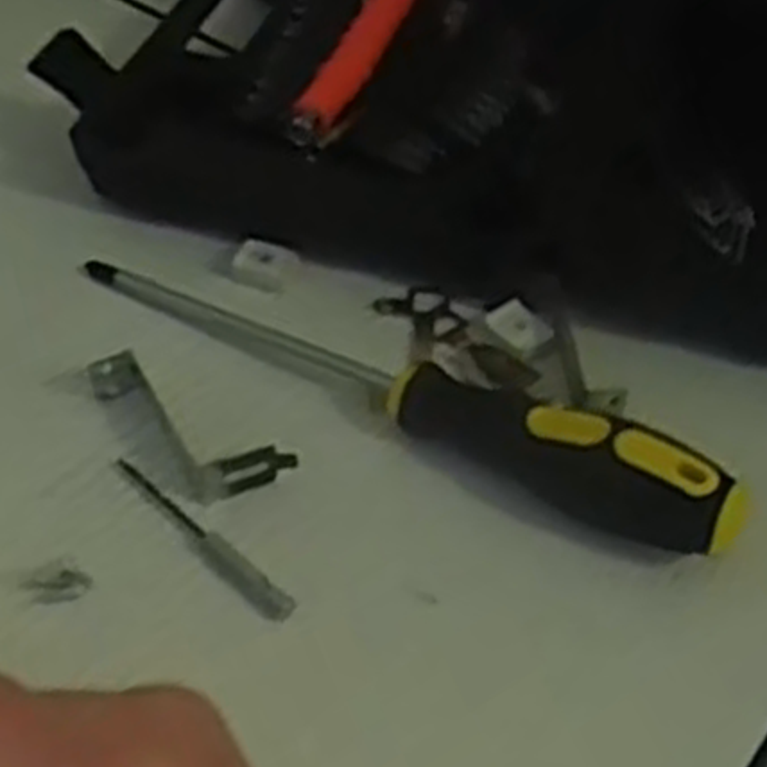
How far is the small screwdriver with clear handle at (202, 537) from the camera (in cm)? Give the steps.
Edge pixels: (116, 462), (288, 617)
True size ~ 6.4 cm
Apparent size = sqrt((288 - 116)**2 + (617 - 462)**2) = 232 px
Focal length ~ 1410 px
Depth = focal length * true size / apparent size = 1410 * 6.4 / 232 = 38.9 cm
